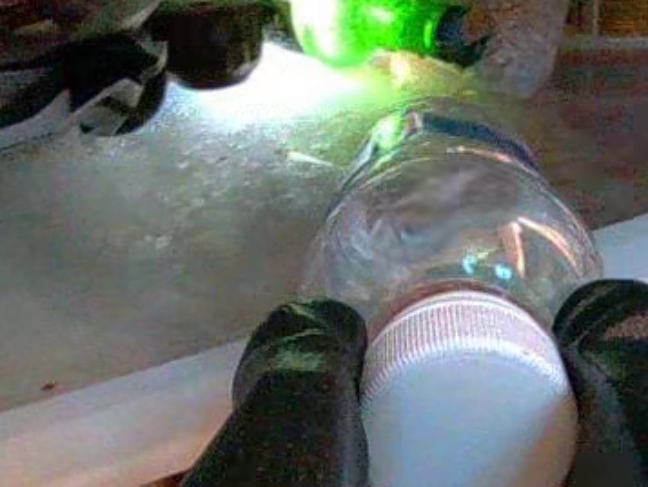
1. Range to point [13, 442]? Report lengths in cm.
About 18cm.
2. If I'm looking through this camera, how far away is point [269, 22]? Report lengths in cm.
About 46cm.
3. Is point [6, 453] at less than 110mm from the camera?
No.
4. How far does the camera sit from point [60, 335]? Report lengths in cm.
About 24cm.
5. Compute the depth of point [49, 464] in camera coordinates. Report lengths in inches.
About 7in.
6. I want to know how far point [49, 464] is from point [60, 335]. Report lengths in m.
About 0.07m.
